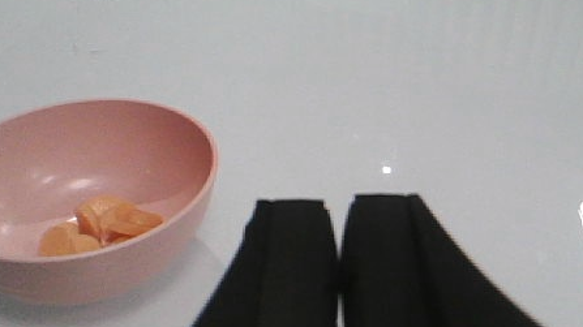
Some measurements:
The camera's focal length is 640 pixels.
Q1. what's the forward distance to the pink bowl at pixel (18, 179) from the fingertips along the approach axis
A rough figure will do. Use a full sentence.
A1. The forward distance from the fingertips along the gripper's axis to the pink bowl at pixel (18, 179) is 0.21 m.

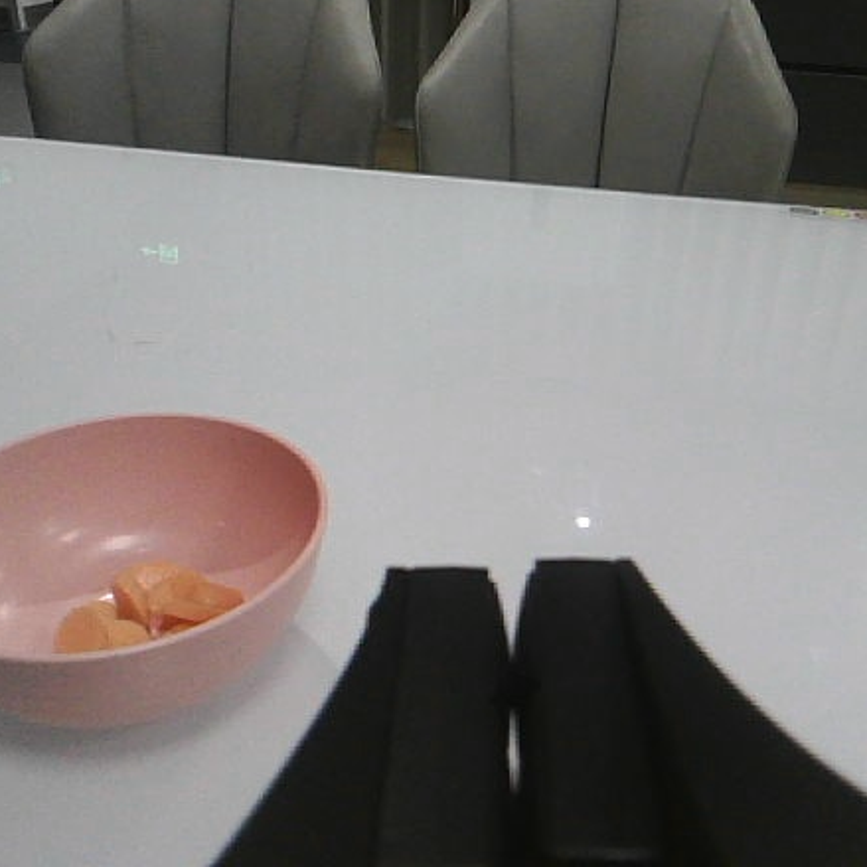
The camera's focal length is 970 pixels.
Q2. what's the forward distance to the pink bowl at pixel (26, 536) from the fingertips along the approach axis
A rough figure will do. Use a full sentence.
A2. The forward distance from the fingertips along the gripper's axis to the pink bowl at pixel (26, 536) is 0.20 m.

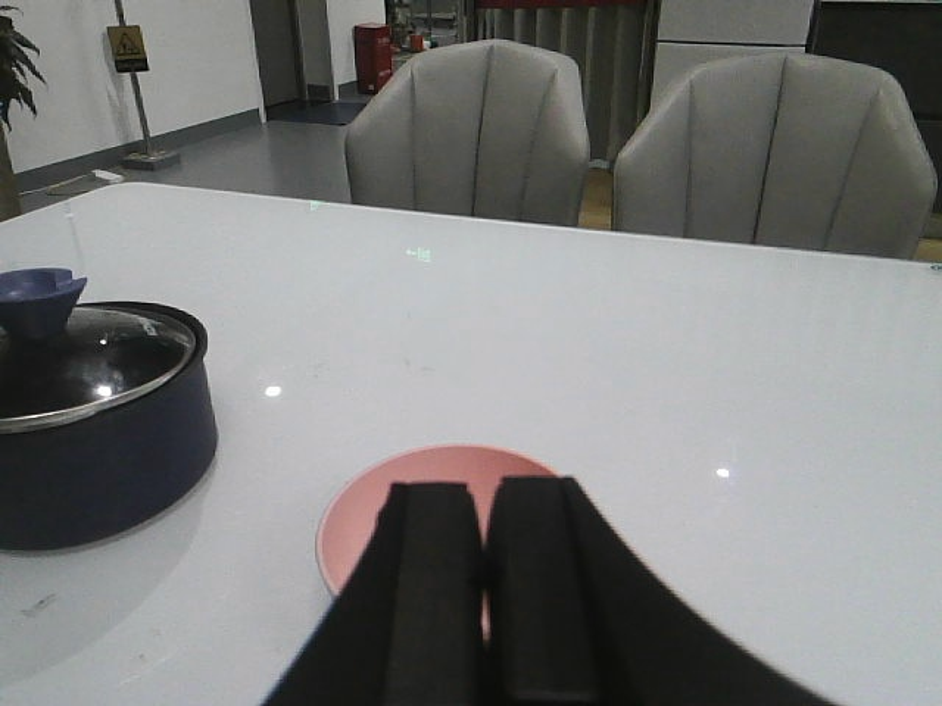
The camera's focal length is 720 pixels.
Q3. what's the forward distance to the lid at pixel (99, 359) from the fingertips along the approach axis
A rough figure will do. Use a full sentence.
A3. The forward distance from the fingertips along the gripper's axis to the lid at pixel (99, 359) is 0.30 m.

